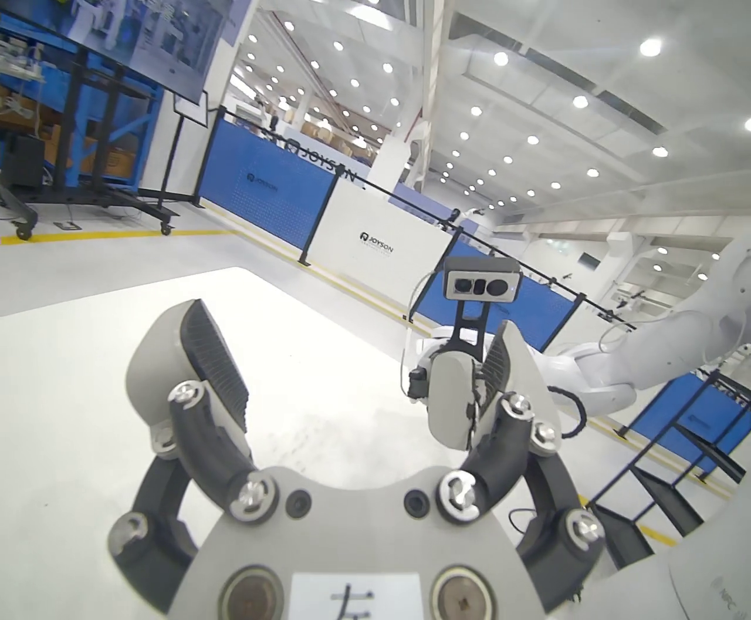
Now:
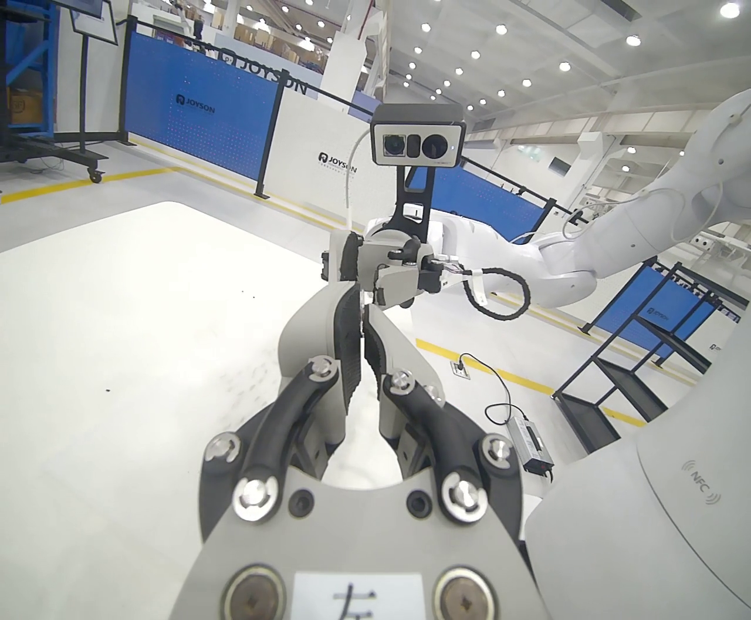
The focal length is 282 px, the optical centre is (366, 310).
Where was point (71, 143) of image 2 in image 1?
[151, 198]
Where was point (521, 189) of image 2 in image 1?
[549, 281]
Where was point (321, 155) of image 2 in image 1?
[363, 234]
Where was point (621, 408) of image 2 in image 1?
[660, 527]
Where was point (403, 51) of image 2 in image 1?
[443, 154]
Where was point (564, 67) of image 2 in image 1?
[592, 173]
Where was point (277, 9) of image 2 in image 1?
[339, 112]
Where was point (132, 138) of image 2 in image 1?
[202, 202]
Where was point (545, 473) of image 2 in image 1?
[573, 597]
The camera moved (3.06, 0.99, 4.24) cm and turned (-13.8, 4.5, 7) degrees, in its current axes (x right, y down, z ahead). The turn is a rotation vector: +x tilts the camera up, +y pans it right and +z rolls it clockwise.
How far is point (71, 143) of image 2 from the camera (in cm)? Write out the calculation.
Match in image 1: (151, 198)
Lens distortion: too large to triangulate
Depth by eye ≈ 226.3 cm
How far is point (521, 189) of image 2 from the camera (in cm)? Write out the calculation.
Match in image 1: (549, 281)
Lens distortion: small
Corrected for the turn = (549, 281) rotated by (13.8, -4.5, -7) degrees = (520, 191)
Parallax in y = 191 - 189 = 2 px, too small to triangulate
Depth by eye ≈ 311.0 cm
